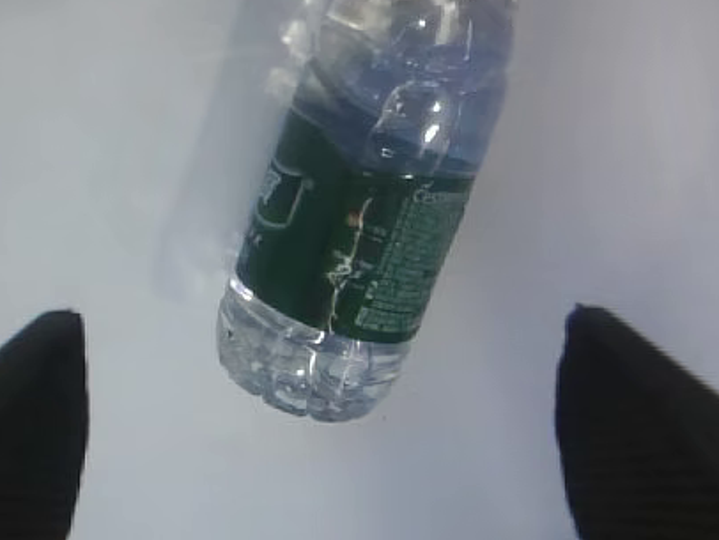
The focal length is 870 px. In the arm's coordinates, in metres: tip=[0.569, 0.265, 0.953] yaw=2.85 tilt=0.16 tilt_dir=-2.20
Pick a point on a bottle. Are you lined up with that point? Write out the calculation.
Bottle: pixel (386, 154)
Going straight down, the gripper lands at: (292, 155)
Gap right in the picture ≈ 0.025 m
Gap up in the picture ≈ 0.002 m
Picture right, in the arm's axes = (cos(yaw), sin(yaw)) = (cos(2.85), sin(2.85)) = (-0.958, 0.287)
Picture up, in the arm's axes = (-sin(yaw), cos(yaw)) = (-0.287, -0.958)
Move = gap right × picture right + gap up × picture up = 0.025 × (-0.958, 0.287) + 0.002 × (-0.287, -0.958) = (-0.025, 0.005) m
Target = tip + move = (0.569, 0.265) + (-0.025, 0.005) = (0.544, 0.270) m
Length of the move = √((-0.025)² + 0.005²) = 0.025 m
Lined up (within 0.02 m)? 0.025 ≥ 0.02, so no
